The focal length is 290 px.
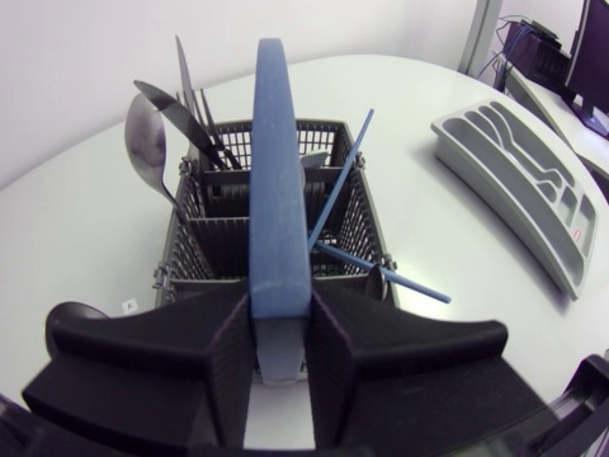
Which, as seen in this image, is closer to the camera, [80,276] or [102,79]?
[80,276]

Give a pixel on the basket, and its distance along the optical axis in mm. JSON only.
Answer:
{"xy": [209, 241], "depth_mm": 229}

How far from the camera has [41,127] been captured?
0.341 meters

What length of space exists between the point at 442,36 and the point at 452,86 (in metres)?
0.486

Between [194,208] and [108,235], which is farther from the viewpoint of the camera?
[108,235]

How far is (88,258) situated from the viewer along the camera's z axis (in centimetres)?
28.6

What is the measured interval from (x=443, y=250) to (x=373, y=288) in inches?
7.74

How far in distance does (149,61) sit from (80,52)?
0.139 m

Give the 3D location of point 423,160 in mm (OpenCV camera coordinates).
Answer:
(191, -105, 424)

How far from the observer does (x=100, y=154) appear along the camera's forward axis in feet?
1.284

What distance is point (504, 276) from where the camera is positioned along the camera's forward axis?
1.024 ft

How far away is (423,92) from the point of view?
56.5 centimetres

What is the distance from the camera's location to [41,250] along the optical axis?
0.915 feet

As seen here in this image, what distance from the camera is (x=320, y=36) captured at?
1.965 feet

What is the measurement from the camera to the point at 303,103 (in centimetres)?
49.2

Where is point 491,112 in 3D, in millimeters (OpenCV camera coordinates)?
(385, -223, 458)

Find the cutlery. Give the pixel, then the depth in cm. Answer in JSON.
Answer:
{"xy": [149, 132], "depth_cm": 15.3}

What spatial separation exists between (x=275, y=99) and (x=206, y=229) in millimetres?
127

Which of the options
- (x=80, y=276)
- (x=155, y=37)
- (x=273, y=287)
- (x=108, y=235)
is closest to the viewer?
(x=273, y=287)
